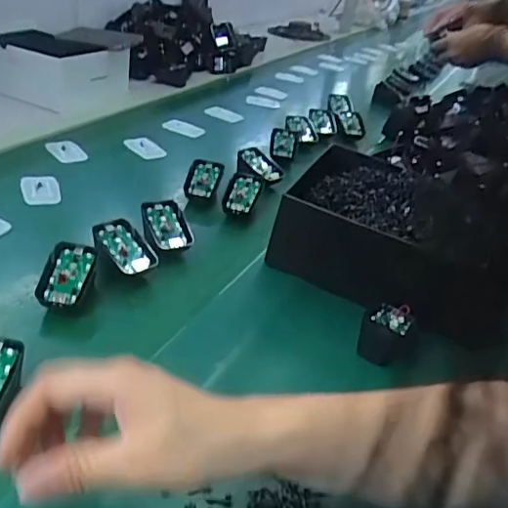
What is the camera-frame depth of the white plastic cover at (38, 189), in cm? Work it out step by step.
Opposite edges: (21, 190), (60, 190)
Actual size across the view ≈ 4.9 cm
Apparent size = 60 - 21 = 39 px
Focal length ≈ 540 px
Distance = focal length * actual size / apparent size = 540 * 4.9 / 39 = 67.8 cm
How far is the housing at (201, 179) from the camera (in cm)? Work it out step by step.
Opposite edges: (210, 160), (195, 198)
Actual size across the view ≈ 5.4 cm
Apparent size = sqrt((210 - 195)^2 + (198 - 160)^2) = 41 px
Distance = focal length * actual size / apparent size = 540 * 5.4 / 41 = 71.1 cm
